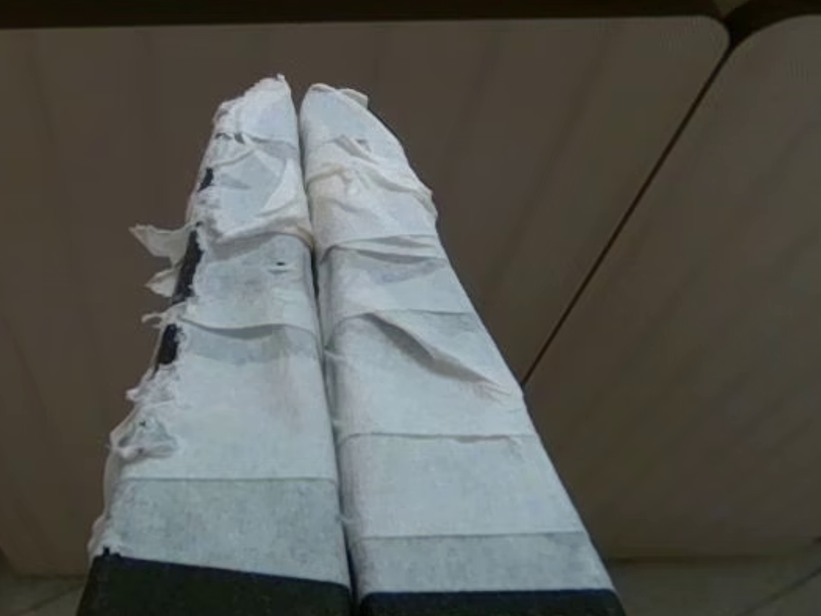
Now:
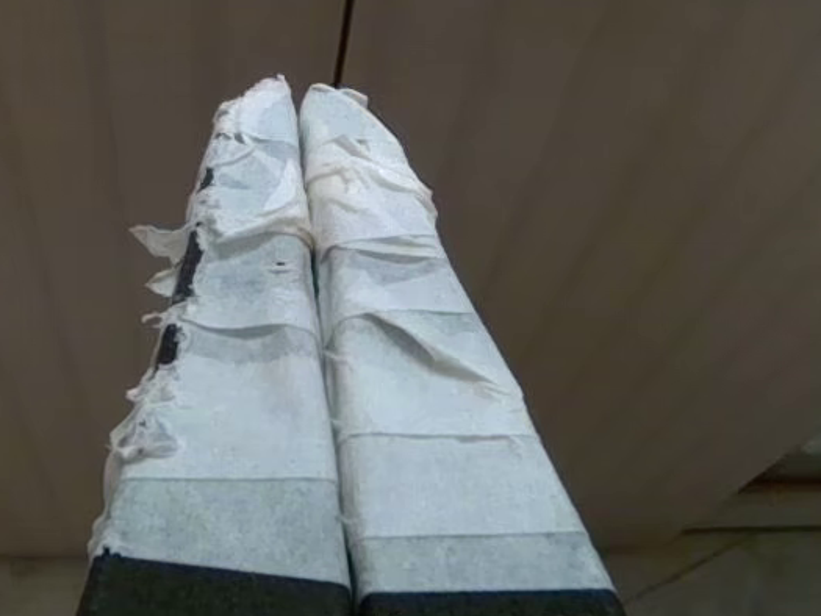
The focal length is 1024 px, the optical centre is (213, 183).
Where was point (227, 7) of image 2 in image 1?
[593, 92]
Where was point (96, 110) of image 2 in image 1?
[436, 178]
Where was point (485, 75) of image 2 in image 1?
[796, 146]
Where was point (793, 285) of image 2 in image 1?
out of view
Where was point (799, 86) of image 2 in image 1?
out of view
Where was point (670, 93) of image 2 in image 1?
out of view
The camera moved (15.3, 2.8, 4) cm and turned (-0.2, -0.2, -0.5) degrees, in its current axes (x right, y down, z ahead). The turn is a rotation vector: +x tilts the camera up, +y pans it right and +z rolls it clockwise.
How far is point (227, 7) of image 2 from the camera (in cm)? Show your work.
Same point in image 1: (593, 92)
Lens distortion: small
Without the rotation = (593, 92) rotated by (0.2, 0.2, 0.5) degrees = (598, 92)
Parallax in x = 598 - 227 = 371 px
Pixels from centre = 598 - 213 = 385 px
Depth = (focal length · move right - pixels from centre · move ahead) / parallax = (1024 · 15.3 - 385 · 4) / 371 = (15667.2 - 1540) / 371 = 14127.2 / 371 = 38.1 cm
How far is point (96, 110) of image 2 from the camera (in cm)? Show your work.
Same point in image 1: (436, 178)
Lens distortion: small
Without the rotation = (436, 178) rotated by (0.2, 0.2, 0.5) degrees = (440, 176)
Parallax in x = 440 - 96 = 344 px
Pixels from centre = 440 - 213 = 227 px
Depth = (focal length · move right - pixels from centre · move ahead) / parallax = (1024 · 15.3 - 227 · 4) / 344 = (15667.2 - 908) / 344 = 14759.2 / 344 = 42.9 cm
